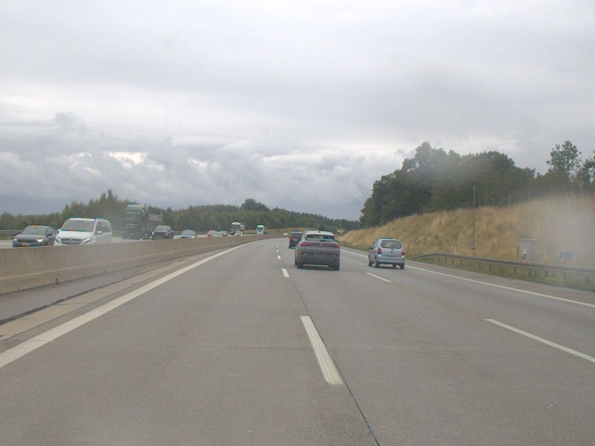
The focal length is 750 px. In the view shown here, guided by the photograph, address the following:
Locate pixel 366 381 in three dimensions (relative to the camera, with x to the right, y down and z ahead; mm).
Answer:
(711, 1568, 7785)

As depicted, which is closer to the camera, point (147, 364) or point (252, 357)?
point (147, 364)

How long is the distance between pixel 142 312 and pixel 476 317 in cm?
627

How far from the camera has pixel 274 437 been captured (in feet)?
18.0

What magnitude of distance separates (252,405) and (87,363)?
265cm

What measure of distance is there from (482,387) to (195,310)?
7281 mm

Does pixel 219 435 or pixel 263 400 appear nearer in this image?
pixel 219 435

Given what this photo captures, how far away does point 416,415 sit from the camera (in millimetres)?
6394

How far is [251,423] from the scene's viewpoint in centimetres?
594

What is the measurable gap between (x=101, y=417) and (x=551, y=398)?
419 centimetres

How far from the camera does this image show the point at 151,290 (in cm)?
1787

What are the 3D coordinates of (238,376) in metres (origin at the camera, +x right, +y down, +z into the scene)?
(-0.61, 1.51, 7.71)

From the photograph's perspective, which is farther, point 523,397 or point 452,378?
point 452,378

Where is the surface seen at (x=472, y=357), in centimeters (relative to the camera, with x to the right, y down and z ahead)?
(221, 162, 958)

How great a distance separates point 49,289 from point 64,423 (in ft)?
41.2

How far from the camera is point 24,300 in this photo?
1520 cm

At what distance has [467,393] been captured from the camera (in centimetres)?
738

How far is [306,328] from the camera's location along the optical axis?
12.0m

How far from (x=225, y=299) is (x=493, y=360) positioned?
809 centimetres

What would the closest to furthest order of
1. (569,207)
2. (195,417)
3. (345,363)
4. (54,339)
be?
(195,417) < (345,363) < (54,339) < (569,207)

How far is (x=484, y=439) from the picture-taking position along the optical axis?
5680mm

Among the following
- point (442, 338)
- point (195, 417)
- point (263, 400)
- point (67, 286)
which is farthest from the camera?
point (67, 286)

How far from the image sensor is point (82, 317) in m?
12.3
